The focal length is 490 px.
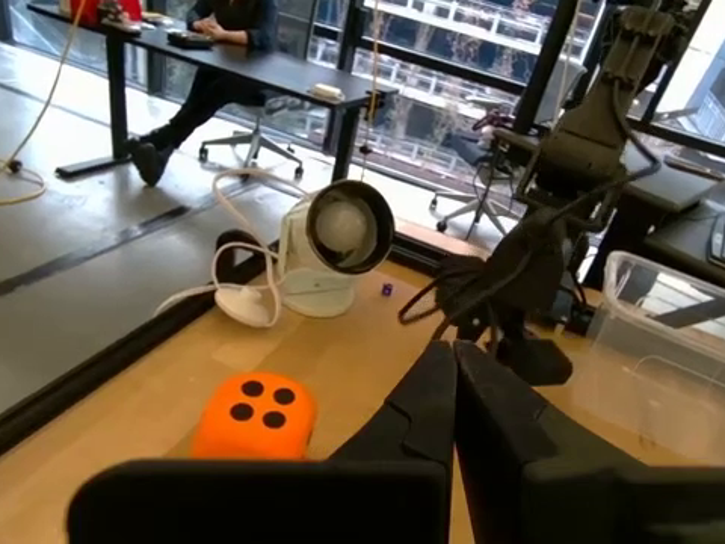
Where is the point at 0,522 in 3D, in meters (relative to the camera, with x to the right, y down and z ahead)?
(-0.249, 0.173, 0.353)

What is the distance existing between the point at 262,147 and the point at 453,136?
1.49 metres

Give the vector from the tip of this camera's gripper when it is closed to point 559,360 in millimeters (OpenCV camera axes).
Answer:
(174, 66, 355)

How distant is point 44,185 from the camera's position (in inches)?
107.99

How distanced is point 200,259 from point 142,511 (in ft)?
8.30

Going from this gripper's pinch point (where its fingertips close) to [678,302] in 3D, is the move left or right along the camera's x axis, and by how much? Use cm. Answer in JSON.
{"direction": "right", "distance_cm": 41.8}

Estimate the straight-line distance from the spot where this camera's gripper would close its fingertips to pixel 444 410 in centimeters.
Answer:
3.7

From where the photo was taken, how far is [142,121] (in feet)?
11.23

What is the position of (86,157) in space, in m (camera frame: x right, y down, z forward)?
(-1.672, -0.694, 3.103)

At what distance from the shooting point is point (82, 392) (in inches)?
17.88

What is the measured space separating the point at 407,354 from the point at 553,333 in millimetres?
254

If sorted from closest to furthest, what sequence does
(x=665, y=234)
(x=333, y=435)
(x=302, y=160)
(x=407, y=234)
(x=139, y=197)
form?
(x=333, y=435) → (x=407, y=234) → (x=665, y=234) → (x=139, y=197) → (x=302, y=160)

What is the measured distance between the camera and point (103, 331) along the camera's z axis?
1901 mm

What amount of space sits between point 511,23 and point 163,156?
2239 mm

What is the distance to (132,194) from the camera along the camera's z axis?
9.482 ft

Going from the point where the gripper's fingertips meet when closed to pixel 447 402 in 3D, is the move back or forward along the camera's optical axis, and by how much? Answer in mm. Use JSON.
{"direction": "back", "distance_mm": 34}

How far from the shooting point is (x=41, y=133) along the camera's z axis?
128.68 inches

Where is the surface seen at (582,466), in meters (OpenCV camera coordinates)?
(0.026, 0.023, 0.055)

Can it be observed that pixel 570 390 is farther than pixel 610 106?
Yes

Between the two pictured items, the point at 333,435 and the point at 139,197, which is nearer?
the point at 333,435

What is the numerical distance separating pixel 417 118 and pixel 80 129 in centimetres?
228.6

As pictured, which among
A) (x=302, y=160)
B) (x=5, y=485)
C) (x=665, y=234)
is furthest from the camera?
(x=302, y=160)

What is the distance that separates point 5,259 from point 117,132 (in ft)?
3.97

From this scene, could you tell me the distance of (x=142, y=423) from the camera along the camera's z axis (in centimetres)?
44.2

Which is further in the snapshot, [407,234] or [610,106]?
[407,234]

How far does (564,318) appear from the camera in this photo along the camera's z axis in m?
0.72

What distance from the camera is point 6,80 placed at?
3776 millimetres
